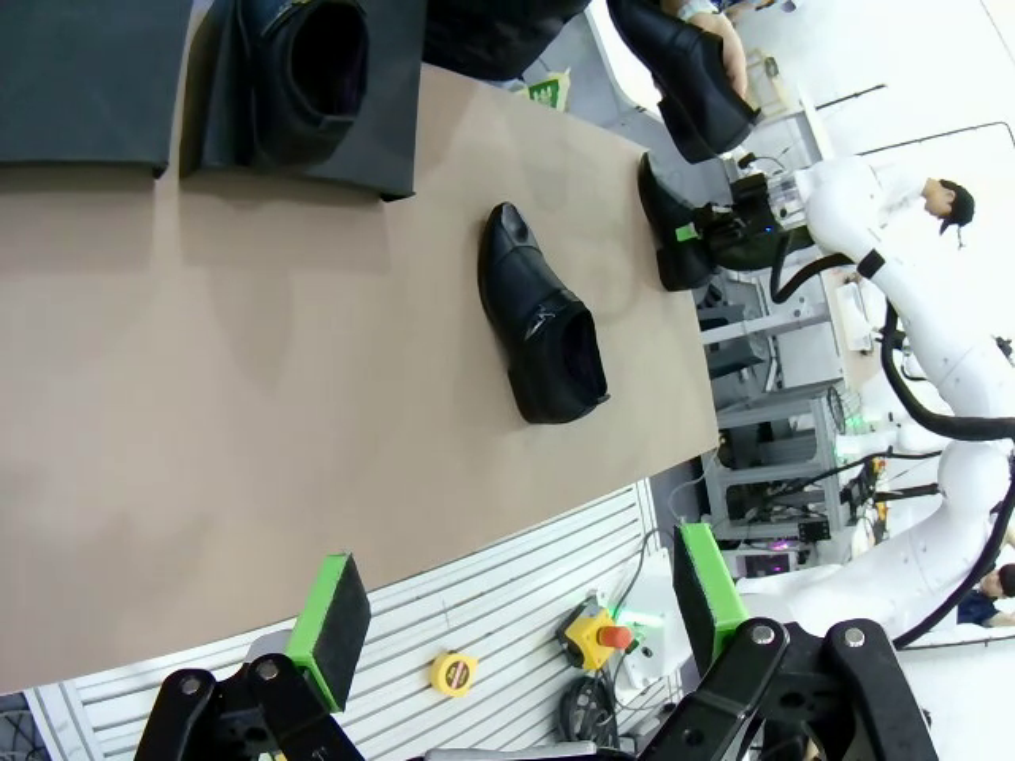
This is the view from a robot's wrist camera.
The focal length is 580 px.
**Could you tell me the width of the glossy black shoe near column 544, row 328?**
10.4 cm.

**In the real world, how long is the glossy black shoe near column 544, row 328?**
26.8 cm.

